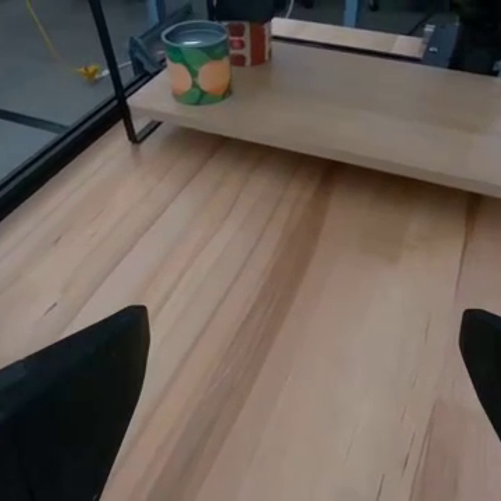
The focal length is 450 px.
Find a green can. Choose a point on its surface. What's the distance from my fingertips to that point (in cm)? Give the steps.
Where the fingertips would meet: pixel (316, 334), depth ≈ 11.0 cm
Green can: pixel (195, 39), depth ≈ 43.3 cm
Ahead = object depth − fingertip depth = 43.3 − 11.0 = 32.3 cm
Right of the fingertips ≈ -8.6 cm
Down from the fingertips ≈ -22.8 cm
Distance = √(ahead² + right² + down²) = √(32.3² + (-8.6)² + (-22.8)²) = 40.5 cm
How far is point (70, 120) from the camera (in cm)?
214.9
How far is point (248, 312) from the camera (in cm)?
33.5
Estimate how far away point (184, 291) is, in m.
0.35
